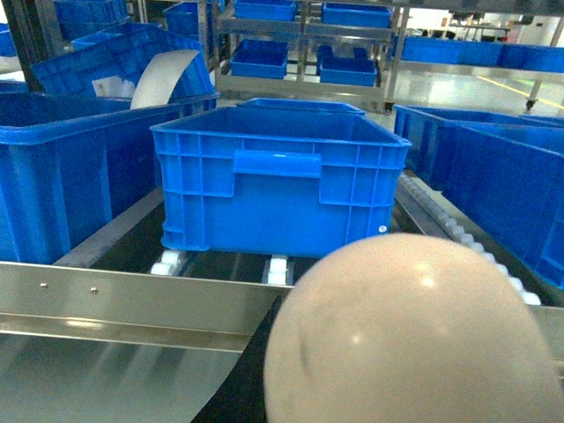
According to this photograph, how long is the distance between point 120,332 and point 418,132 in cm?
88.7

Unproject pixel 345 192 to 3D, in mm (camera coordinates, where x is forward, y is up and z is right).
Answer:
(437, 32, 66)

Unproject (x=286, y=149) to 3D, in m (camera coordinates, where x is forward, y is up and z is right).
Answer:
(0.413, 0.080, -0.006)

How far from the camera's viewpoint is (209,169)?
429mm

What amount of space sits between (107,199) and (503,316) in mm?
529

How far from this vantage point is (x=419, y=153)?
0.984 meters

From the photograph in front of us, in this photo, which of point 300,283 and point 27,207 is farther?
point 27,207

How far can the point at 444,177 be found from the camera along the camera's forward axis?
2.781 ft

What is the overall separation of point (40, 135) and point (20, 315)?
21.7 cm

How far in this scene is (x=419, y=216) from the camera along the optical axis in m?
0.643

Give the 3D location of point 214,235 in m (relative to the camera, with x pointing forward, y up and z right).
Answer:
(0.471, -0.023, -0.102)

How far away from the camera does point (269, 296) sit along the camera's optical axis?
1.273ft

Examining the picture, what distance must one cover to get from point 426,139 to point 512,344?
0.942 m

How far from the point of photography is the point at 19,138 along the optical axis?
0.338 meters

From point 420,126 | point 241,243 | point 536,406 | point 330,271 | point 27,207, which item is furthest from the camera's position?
point 420,126

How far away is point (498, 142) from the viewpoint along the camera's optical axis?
598 mm

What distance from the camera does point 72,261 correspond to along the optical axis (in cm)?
40.4

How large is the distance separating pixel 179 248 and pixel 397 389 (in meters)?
0.442

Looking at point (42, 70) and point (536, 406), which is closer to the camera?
point (536, 406)

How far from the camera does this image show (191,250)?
0.471 metres

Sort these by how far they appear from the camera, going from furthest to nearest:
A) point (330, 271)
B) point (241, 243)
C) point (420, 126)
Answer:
point (420, 126) > point (241, 243) > point (330, 271)
